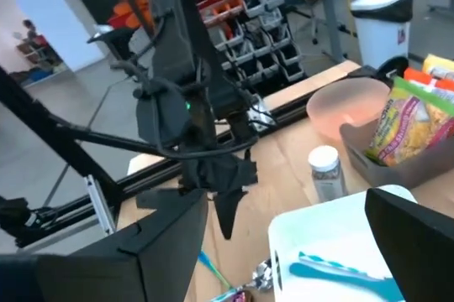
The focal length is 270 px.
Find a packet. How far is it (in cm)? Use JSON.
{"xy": [418, 117], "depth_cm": 41.3}
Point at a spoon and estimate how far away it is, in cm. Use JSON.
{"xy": [261, 283], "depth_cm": 40.0}
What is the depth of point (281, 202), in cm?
51.6
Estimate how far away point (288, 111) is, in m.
0.713
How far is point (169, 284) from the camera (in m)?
0.073
